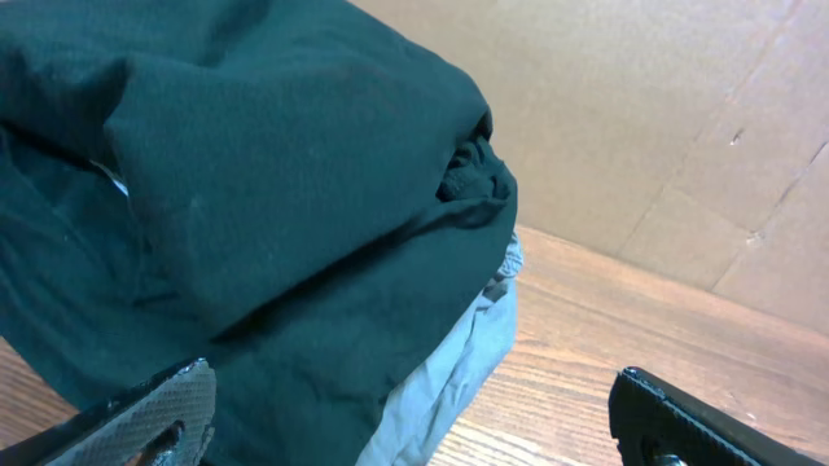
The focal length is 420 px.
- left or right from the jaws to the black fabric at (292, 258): Left.
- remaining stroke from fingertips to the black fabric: 5 cm.
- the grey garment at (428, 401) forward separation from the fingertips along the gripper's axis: 8 cm.
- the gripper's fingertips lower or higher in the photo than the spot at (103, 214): Lower.
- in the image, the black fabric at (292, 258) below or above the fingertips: Above.
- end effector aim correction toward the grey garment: Right 1 cm / down 10 cm.
